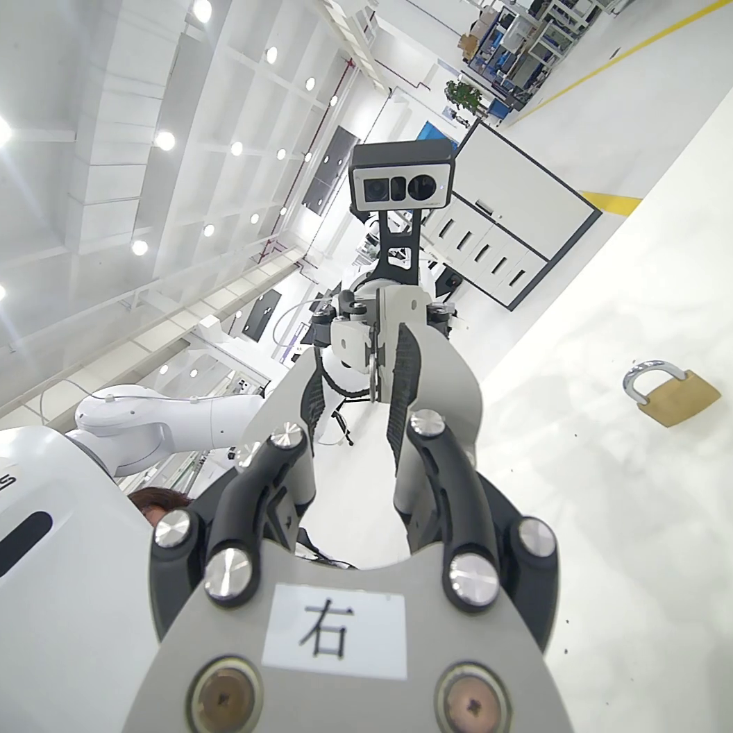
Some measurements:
(1) Is less or more of the brass padlock found on the photo's right half than on its left half?
(a) more
(b) less
Solution: (a)
(2) If the image were mirrored left to right before planning, on which side, left or right, would the brass padlock appear?
(a) left
(b) right
Solution: (a)
